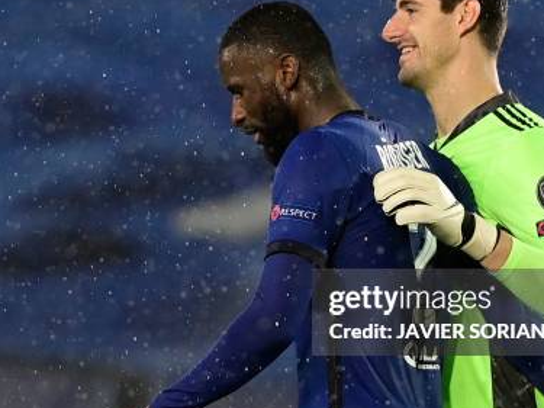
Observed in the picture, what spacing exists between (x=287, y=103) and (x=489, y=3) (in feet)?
7.12

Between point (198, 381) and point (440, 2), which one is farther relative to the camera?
point (440, 2)

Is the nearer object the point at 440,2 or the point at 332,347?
the point at 332,347

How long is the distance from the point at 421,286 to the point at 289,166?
2.39ft

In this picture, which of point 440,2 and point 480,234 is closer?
point 480,234

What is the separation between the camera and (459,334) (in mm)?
9119

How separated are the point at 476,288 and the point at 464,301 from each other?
14 centimetres

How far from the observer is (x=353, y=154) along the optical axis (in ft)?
26.9

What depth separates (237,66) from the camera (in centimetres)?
891

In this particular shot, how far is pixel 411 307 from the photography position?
27.4ft

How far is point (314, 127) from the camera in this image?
339 inches

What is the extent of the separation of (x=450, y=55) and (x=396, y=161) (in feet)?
6.85

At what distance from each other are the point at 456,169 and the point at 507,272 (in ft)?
2.05

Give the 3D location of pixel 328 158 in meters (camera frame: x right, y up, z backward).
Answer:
(0.18, 0.14, -8.12)

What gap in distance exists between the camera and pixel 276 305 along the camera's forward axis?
789 centimetres

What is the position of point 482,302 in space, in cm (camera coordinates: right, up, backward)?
(76, -36, -919)

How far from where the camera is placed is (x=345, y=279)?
26.4 feet

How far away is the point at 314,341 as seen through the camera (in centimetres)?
791

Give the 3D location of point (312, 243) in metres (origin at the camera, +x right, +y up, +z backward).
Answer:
(0.13, -0.12, -7.88)

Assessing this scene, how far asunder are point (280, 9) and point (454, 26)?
1.71 meters

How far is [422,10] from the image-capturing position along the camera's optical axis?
10.7 metres
